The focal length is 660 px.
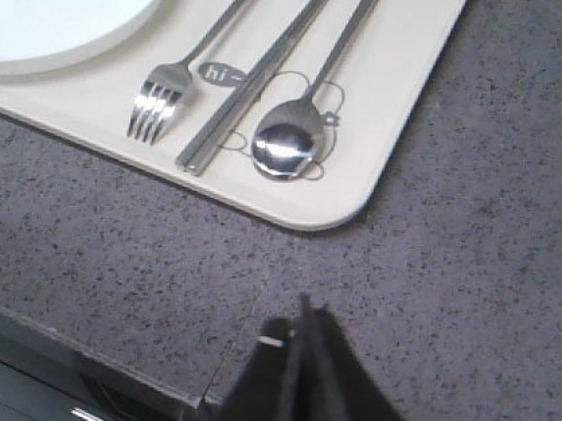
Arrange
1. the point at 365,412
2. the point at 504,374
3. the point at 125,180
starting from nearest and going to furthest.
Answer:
1. the point at 365,412
2. the point at 504,374
3. the point at 125,180

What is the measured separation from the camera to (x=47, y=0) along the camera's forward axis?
1.380 feet

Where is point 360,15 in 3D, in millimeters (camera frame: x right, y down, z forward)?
(51, -124, 416)

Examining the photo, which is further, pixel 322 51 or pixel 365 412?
pixel 322 51

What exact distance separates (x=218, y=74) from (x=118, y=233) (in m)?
0.118

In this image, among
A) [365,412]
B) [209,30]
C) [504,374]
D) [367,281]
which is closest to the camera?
[365,412]

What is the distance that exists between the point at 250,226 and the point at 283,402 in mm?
250

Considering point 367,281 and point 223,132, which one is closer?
point 367,281

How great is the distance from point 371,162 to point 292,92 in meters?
0.068

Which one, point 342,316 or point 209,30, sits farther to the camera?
point 209,30

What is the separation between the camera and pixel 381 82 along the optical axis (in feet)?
1.270

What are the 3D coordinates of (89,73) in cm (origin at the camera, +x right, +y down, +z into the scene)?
(-11.2, -8.1, 38.9)

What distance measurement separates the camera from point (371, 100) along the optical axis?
38.0 centimetres

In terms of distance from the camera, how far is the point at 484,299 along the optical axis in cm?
31.2

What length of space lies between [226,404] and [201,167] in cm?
27.0

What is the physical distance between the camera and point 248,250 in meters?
0.327

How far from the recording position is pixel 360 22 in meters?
0.417

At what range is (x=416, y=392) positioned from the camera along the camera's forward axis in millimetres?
288

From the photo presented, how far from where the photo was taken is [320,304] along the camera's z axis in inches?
12.25

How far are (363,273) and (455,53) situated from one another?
16.6 centimetres

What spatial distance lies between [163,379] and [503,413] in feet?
0.478

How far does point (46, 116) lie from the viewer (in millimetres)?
371

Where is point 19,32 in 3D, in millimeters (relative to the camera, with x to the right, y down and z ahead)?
(-159, -108, 404)
